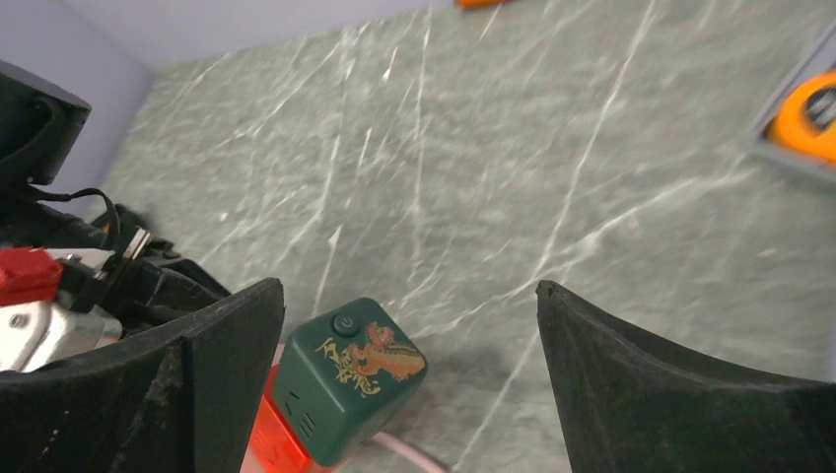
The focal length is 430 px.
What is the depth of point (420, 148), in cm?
41.2
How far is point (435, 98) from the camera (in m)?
0.43
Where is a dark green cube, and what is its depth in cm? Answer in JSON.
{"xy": [352, 365], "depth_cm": 20.3}
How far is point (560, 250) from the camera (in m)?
0.32
